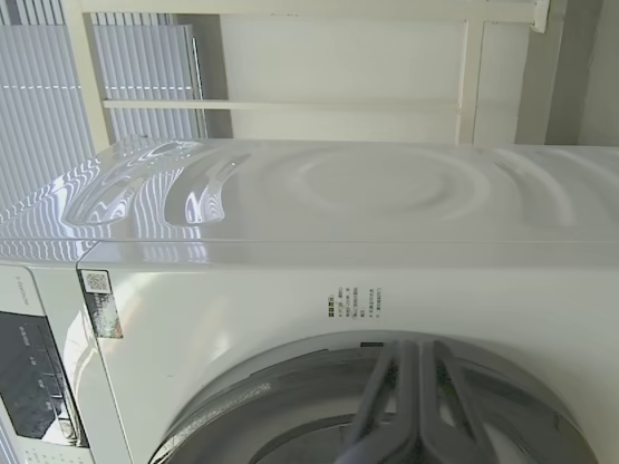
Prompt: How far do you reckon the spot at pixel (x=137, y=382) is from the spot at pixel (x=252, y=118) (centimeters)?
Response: It's about 73.7 centimetres.

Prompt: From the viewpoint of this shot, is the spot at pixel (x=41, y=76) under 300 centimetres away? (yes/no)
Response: yes

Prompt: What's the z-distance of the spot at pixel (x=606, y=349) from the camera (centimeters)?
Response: The depth is 44.2 centimetres.

